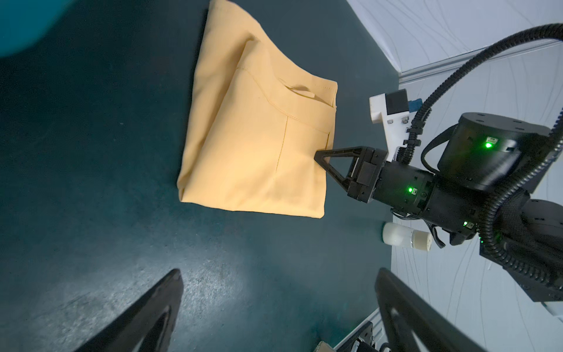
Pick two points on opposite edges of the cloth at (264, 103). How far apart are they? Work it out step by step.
True size: about 21.9 cm
Edges: (248, 210), (274, 45)
Apparent size = sqrt((274 - 248)^2 + (210 - 45)^2) = 167 px
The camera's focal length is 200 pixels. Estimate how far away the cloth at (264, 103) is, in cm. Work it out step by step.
Distance from the camera = focal length * true size / apparent size = 200 * 21.9 / 167 = 26.2 cm
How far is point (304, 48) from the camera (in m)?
0.344
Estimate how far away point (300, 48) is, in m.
0.338
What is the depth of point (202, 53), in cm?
21.8
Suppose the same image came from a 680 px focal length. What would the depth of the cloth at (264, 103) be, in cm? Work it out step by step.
Distance from the camera = focal length * true size / apparent size = 680 * 21.9 / 167 = 89.2 cm
